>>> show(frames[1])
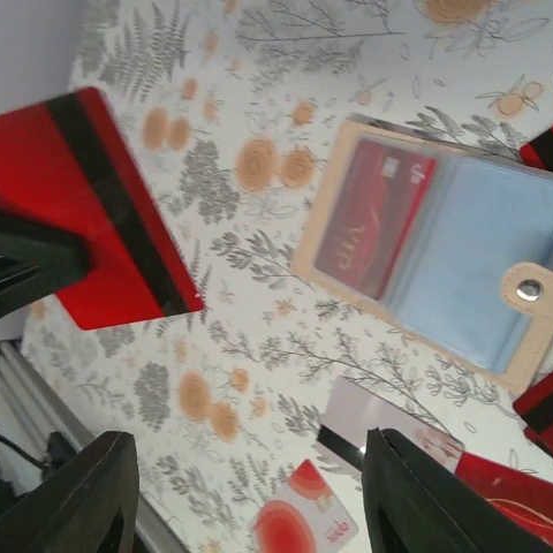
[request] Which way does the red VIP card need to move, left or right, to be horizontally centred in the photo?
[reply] Left.
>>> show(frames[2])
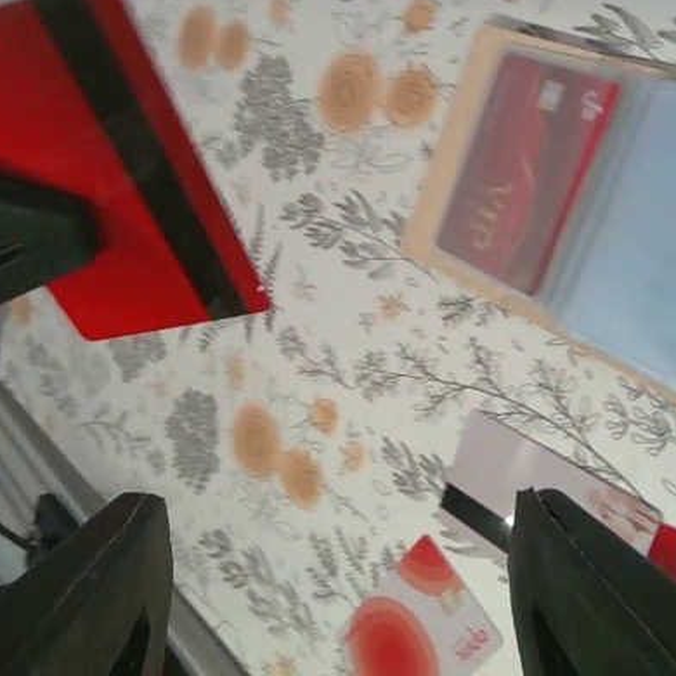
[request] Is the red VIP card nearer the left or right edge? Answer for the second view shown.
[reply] Right.
